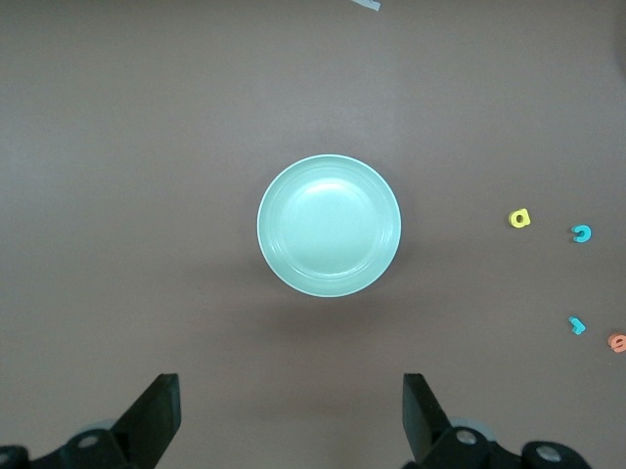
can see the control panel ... N
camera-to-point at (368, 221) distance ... 533 mm
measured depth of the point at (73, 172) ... 542 mm
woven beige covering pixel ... Woven beige covering not found
